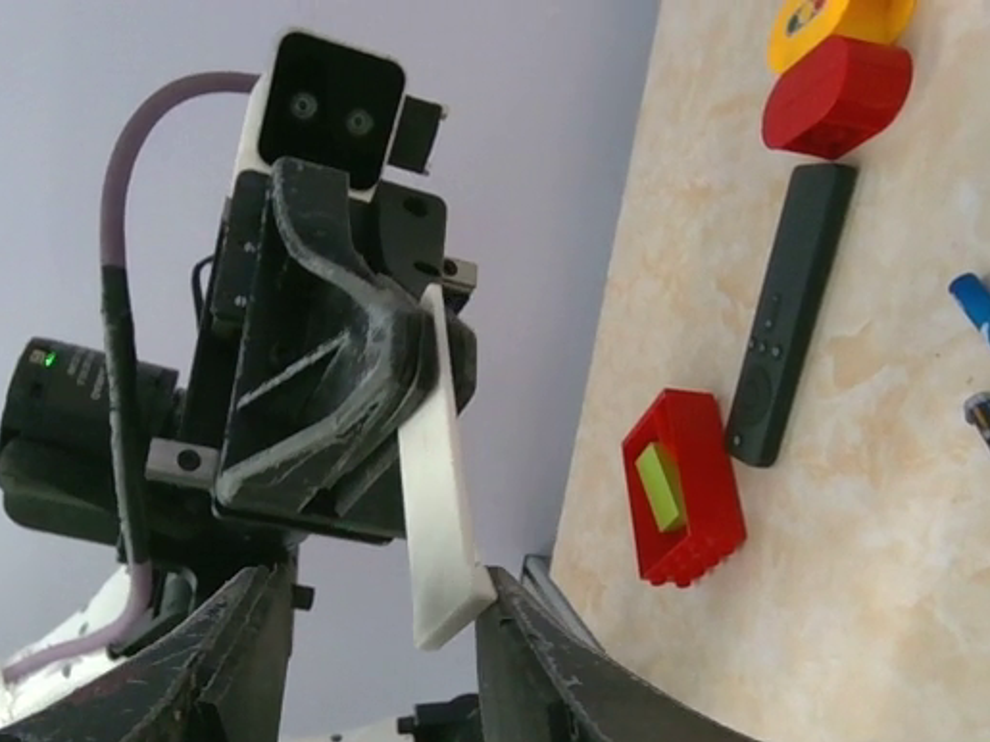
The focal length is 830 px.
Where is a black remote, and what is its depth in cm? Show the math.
Pixel: (825, 181)
Edges: (746, 462), (827, 163)
Size in pixels = sqrt((827 - 746)^2 + (462 - 163)^2) = 310 px
Real size ≈ 14.9 cm
Distance from the camera = focal length * real size / size in pixels = 830 * 14.9 / 310 = 39.9 cm
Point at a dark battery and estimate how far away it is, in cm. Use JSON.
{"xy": [989, 414], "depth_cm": 29.2}
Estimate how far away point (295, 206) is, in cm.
21.7
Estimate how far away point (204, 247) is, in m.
0.698
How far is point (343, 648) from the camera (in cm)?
81.2
